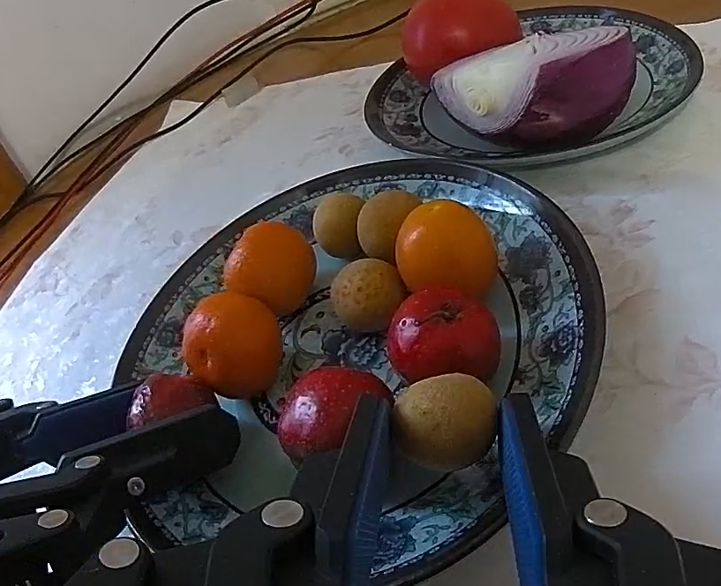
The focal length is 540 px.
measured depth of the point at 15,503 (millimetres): 96
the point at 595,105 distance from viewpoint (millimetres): 175
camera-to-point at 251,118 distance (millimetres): 382
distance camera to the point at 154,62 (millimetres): 505
